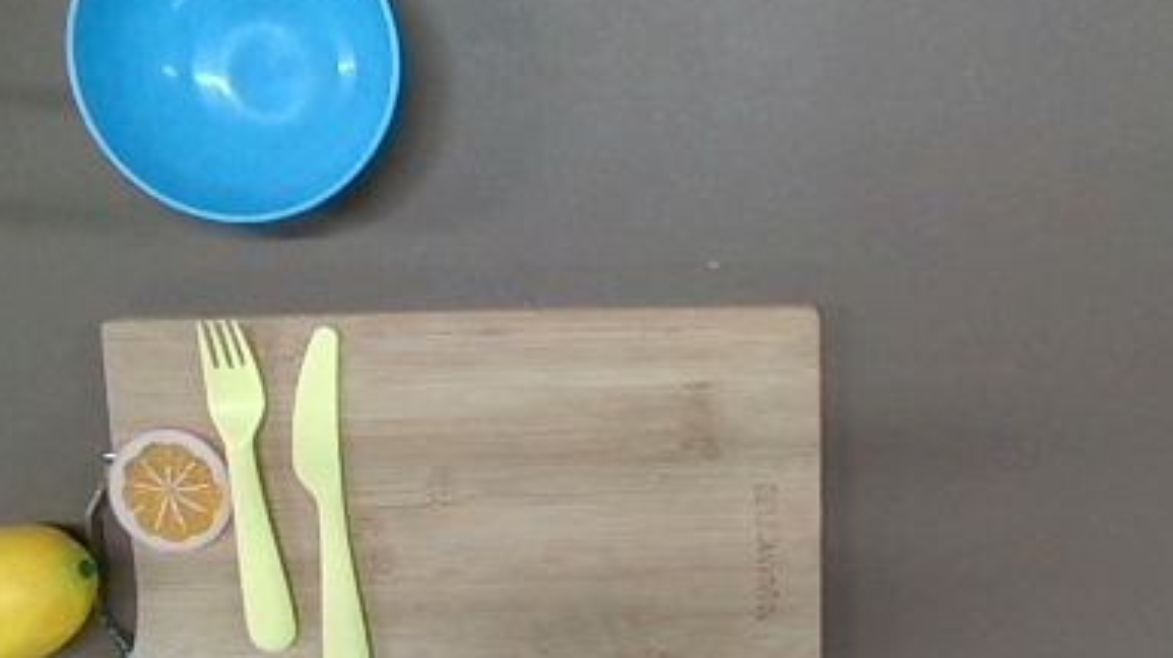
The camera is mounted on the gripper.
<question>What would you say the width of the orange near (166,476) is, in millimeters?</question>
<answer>The orange near (166,476): about 54 mm.</answer>
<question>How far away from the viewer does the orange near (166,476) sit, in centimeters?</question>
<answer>Roughly 54.6 cm.</answer>
